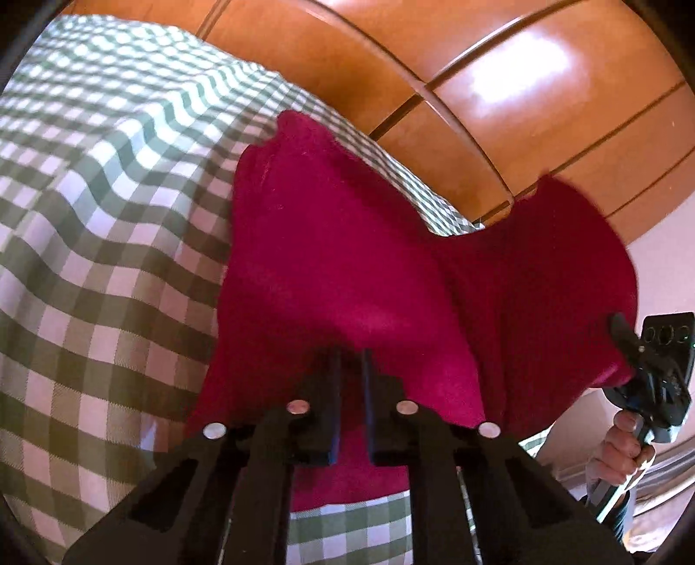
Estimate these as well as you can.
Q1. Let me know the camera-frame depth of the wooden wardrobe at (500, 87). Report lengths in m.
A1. 0.352 meters

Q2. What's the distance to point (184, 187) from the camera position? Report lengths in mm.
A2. 137 millimeters

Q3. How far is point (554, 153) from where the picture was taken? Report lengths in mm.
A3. 455 millimeters

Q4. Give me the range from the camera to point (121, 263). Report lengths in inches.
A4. 3.7 inches

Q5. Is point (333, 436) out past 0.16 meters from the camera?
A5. no

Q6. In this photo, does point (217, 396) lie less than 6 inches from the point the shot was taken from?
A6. yes

